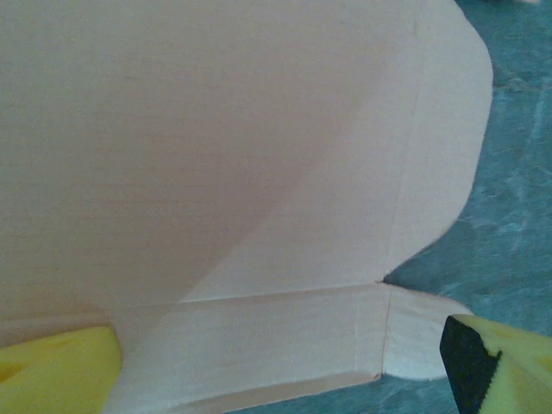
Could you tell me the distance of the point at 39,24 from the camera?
75 millimetres

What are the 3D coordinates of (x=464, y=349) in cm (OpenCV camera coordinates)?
(4.7, 3.5, 8.3)

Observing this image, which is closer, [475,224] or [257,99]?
[257,99]

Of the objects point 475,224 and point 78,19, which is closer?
point 78,19

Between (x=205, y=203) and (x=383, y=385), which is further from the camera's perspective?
(x=383, y=385)

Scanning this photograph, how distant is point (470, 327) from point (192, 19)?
0.102m

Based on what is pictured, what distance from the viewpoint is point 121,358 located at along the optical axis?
0.100 metres

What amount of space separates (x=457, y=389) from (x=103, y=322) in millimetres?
96

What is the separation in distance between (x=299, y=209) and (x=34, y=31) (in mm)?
81

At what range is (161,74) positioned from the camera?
0.086m

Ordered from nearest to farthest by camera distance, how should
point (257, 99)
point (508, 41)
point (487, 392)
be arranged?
point (487, 392) → point (257, 99) → point (508, 41)

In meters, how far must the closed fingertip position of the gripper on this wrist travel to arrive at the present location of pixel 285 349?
0.028

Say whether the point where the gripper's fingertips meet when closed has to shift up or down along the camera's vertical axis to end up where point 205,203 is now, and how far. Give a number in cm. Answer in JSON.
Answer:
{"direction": "up", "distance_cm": 3.6}

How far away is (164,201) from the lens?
3.66 inches

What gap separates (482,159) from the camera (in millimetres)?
133

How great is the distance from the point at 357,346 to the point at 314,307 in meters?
0.028

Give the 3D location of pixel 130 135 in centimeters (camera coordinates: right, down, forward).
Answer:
(-3.6, -1.8, 8.7)

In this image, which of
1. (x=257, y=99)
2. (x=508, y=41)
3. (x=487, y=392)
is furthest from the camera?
(x=508, y=41)

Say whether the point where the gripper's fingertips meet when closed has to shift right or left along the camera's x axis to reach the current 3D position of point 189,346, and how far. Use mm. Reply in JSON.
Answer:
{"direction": "left", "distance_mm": 27}

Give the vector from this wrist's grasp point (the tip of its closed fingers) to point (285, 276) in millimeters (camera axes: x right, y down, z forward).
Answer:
(3, -12, 18)

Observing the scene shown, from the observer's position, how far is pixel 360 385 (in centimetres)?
13.4

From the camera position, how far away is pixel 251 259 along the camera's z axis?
106mm

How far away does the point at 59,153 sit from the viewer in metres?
0.082

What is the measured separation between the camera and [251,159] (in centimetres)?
9.9

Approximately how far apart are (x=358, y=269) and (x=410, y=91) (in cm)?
6.4

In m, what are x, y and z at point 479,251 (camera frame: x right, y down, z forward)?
(0.088, 0.019, 0.144)
